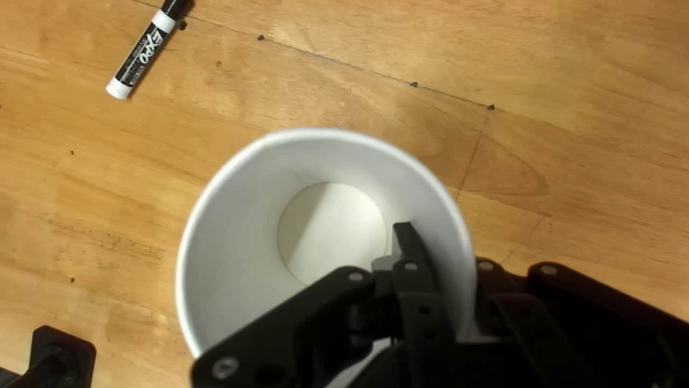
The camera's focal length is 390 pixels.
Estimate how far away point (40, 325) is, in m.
0.462
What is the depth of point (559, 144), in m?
0.338
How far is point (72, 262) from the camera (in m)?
0.439
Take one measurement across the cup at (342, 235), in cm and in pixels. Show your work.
Actual size ≈ 9.8 cm
Edges: (180, 247), (465, 227)
Size in pixels = √((465 − 180)² + (247 − 227)²) = 286 px
